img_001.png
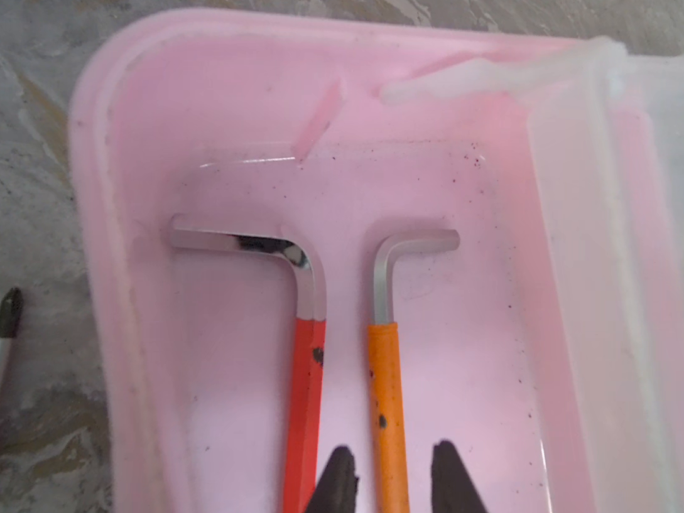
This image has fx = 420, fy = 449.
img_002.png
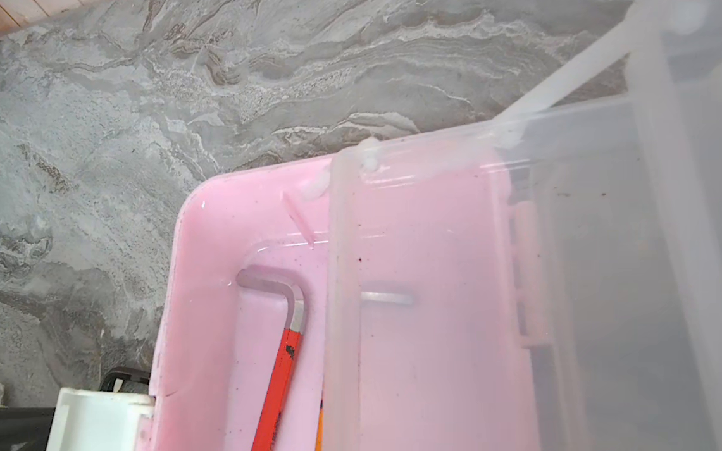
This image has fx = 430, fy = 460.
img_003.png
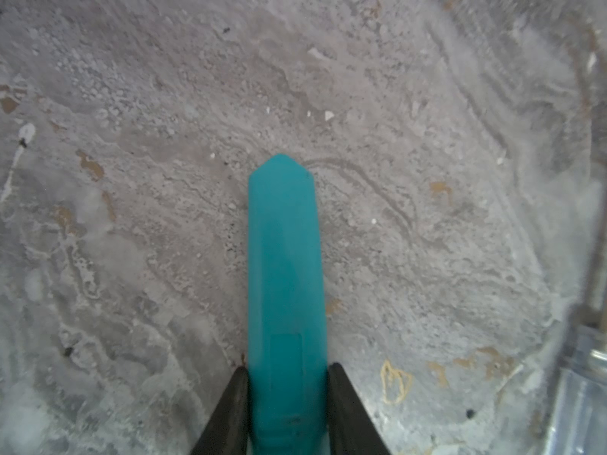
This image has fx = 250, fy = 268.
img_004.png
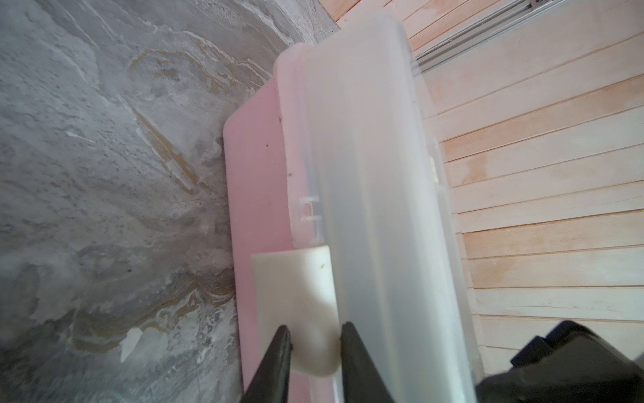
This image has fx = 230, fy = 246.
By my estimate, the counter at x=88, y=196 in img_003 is 8.8 cm from the camera.
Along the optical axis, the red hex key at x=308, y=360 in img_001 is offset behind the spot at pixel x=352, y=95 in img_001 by 2.9 cm.
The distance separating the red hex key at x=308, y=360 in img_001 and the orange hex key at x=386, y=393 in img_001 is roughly 3.1 cm.
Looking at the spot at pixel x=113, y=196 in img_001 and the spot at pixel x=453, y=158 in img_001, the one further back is the spot at pixel x=453, y=158 in img_001.
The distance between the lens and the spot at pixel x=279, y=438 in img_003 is 7.9 cm.
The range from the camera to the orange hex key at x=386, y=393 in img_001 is 15.2 cm.
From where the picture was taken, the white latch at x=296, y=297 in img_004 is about 9.3 cm away.
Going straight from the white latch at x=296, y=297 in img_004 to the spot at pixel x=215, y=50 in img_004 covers 18.8 cm.
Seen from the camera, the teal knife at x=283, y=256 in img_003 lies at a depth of 8.7 cm.
